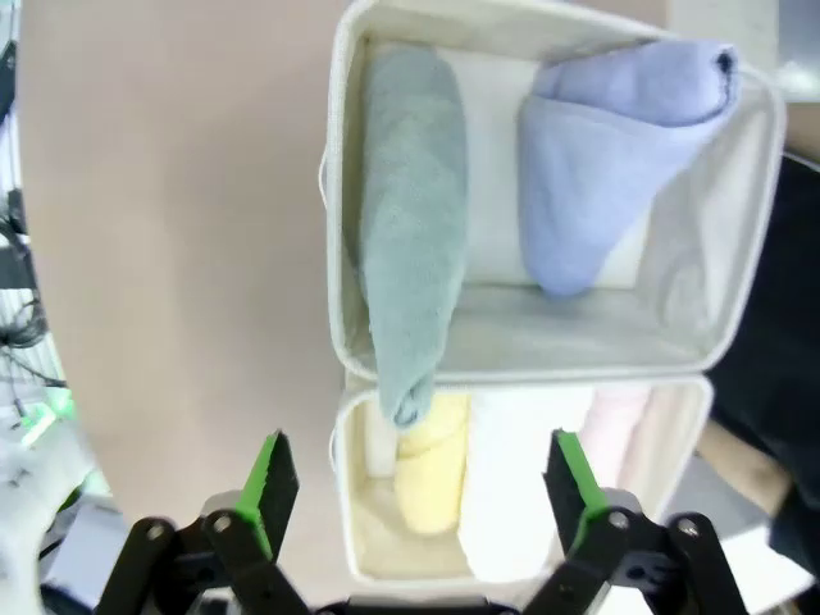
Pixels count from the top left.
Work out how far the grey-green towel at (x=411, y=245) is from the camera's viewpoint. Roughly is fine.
9 inches
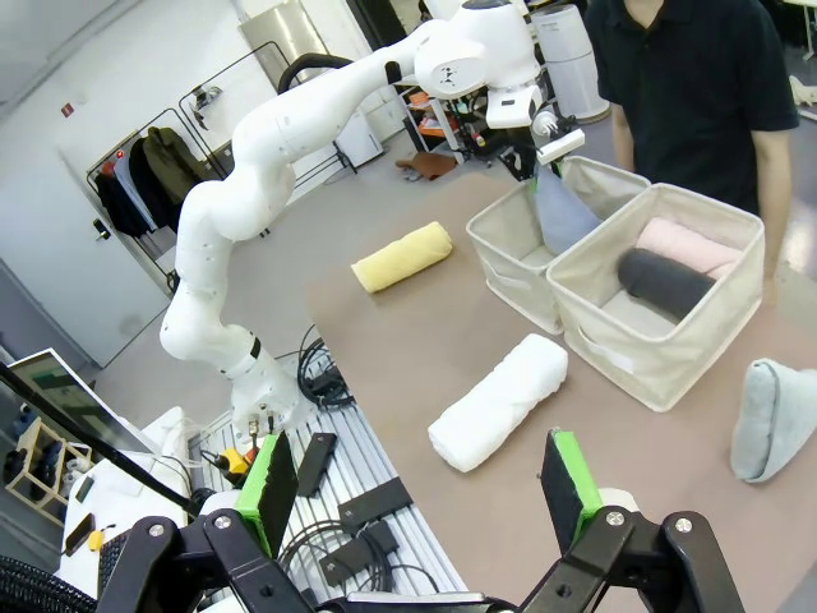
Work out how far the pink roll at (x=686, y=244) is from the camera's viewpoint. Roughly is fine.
25 inches
